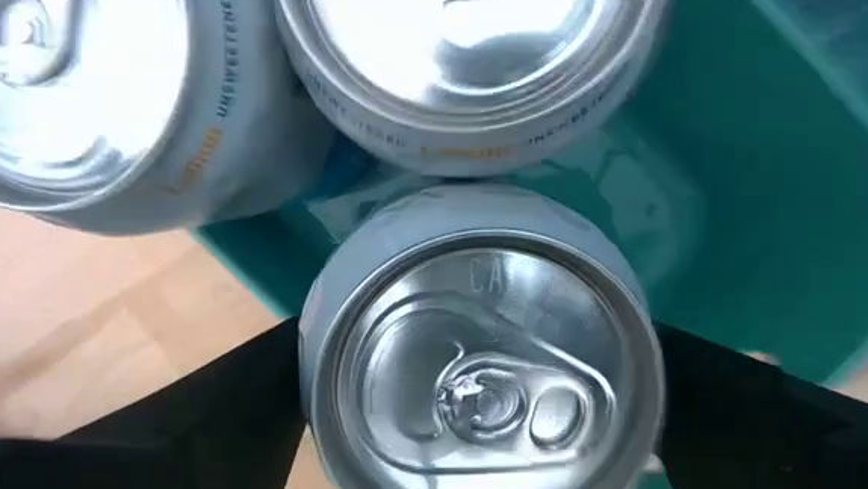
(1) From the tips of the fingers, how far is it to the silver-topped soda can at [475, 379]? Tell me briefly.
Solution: The distance separating the silver-topped soda can at [475, 379] from the fingertips is 3.5 centimetres.
